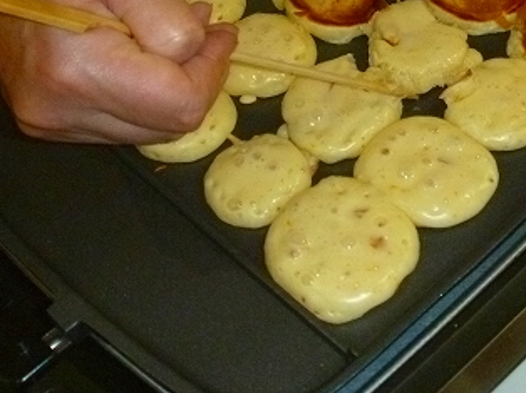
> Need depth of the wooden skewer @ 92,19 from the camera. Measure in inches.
The wooden skewer @ 92,19 sits 22.9 inches from the camera.
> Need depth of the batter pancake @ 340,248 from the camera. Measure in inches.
The batter pancake @ 340,248 sits 25.5 inches from the camera.
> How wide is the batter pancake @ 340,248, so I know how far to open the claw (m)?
The batter pancake @ 340,248 has a width of 0.060 meters.
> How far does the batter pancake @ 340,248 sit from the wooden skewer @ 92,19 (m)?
The wooden skewer @ 92,19 and the batter pancake @ 340,248 sit about 0.146 meters from each other.
